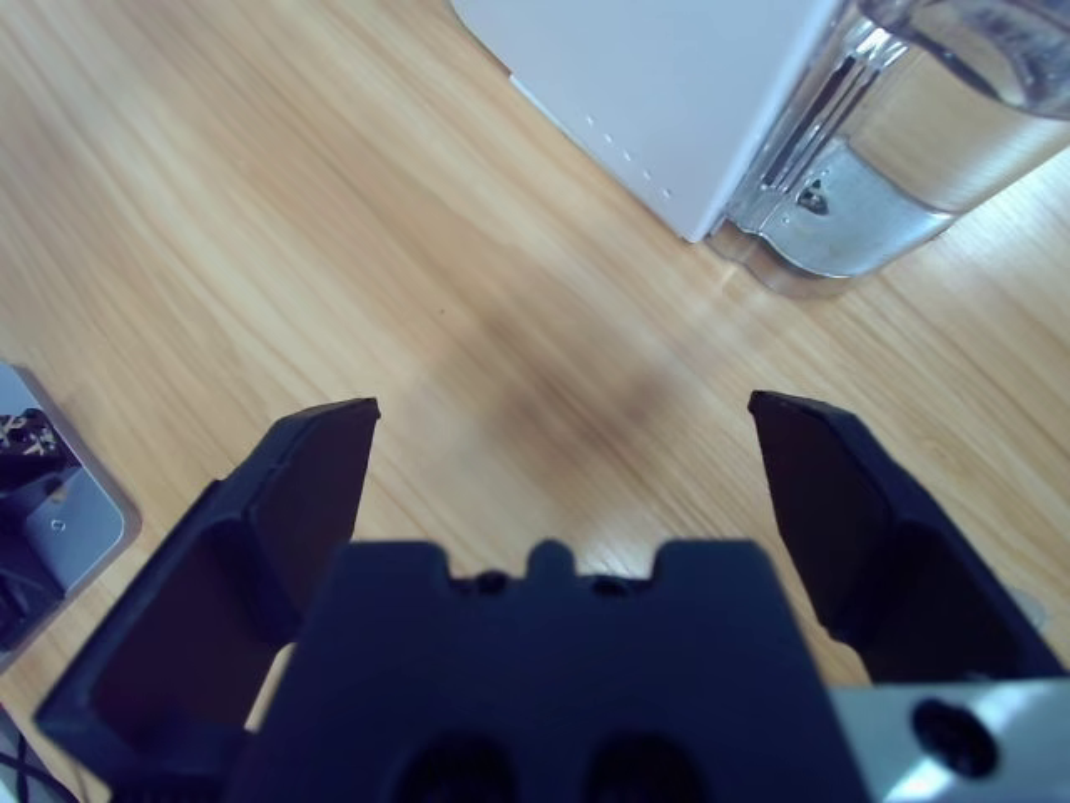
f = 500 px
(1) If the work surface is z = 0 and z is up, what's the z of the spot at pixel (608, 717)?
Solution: Its height is 7.0 in.
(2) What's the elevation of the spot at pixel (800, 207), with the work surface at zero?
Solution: It's 1.8 in up.
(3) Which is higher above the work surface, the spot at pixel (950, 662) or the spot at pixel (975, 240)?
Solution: It's the spot at pixel (950, 662).
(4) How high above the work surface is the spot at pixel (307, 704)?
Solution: It's 6.9 in up.
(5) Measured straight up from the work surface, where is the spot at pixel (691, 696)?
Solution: It's 6.9 in up.
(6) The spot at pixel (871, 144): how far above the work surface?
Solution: Its height is 3.2 in.
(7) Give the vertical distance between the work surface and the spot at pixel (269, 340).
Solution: It's 0.0 in up.
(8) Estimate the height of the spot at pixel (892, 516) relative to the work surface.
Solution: Its height is 5.8 in.
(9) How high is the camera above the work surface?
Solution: The camera is at 8.7 in.
